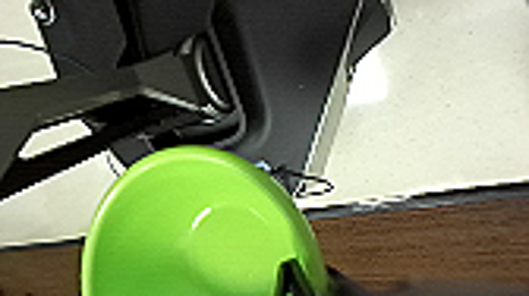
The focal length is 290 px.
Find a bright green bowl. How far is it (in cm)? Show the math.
Pixel: (199, 225)
Endpoints: (92, 220), (303, 220)
Span in the image = 303 − 92 = 211 px
Physical span ≈ 12.9 cm
Distance = focal length × physical span ÷ span in the image = 290 × 12.9 ÷ 211 = 17.7 cm
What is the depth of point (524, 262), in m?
0.70
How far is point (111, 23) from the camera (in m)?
0.53
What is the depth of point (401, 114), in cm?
69.1
